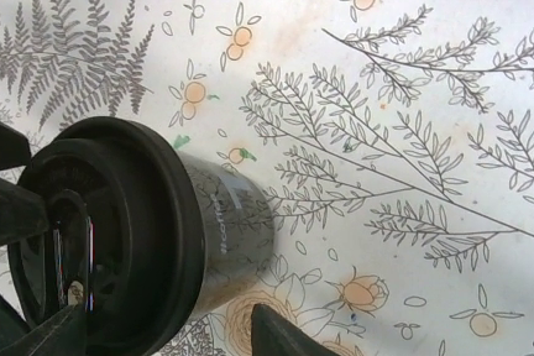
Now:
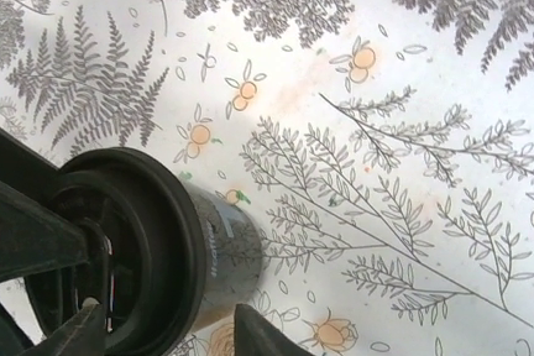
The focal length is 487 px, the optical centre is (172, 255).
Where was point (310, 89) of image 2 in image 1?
[312, 25]
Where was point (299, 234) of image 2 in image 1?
[313, 187]
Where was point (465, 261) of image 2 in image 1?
[505, 195]
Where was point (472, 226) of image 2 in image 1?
[511, 154]
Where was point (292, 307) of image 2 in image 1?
[312, 268]
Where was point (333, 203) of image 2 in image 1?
[348, 148]
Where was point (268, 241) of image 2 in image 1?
[280, 199]
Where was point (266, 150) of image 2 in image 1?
[268, 99]
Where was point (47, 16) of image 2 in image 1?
out of view
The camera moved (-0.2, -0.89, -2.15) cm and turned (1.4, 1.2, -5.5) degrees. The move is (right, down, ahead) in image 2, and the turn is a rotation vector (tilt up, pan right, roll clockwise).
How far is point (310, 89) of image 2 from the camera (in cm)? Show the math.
In image 1: (312, 25)
Lens distortion: small
Corrected for the turn = (312, 25) rotated by (-1.4, -1.2, 5.5) degrees = (320, 54)
Disparity in y = 54 - 89 = -35 px
Pixels from centre = 54 - 255 = -201 px
Depth = (focal length * move down - pixels from centre * move ahead) / disparity = (487 * (-0.89) - (-201) * (-2.15)) / (-35) = (-433.43 - 432.15) / (-35) = -865.58 / (-35) = 24.7 cm
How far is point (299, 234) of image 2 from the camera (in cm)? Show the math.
In image 1: (313, 187)
Lens distortion: small
Corrected for the turn = (313, 187) rotated by (-1.4, -1.2, 5.5) degrees = (307, 213)
Disparity in y = 213 - 234 = -21 px
Pixels from centre = 213 - 255 = -42 px
Depth = (focal length * move down - pixels from centre * move ahead) / disparity = (487 * (-0.89) - (-42) * (-2.15)) / (-21) = (-433.43 - 90.3) / (-21) = -523.73 / (-21) = 24.9 cm
